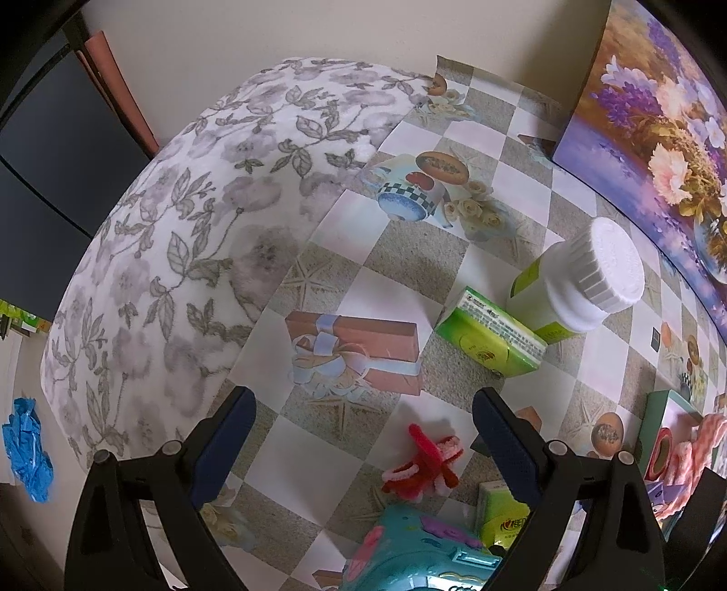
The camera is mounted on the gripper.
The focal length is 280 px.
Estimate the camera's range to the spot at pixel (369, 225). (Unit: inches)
approx. 8.5 inches
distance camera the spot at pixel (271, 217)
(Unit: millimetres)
approx. 222 millimetres
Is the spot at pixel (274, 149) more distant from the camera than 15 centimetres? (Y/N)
Y
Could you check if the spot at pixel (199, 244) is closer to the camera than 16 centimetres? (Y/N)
N
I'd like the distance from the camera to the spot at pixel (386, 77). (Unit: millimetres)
approx. 293 millimetres
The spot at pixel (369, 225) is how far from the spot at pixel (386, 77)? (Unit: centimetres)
approx. 28.0 centimetres
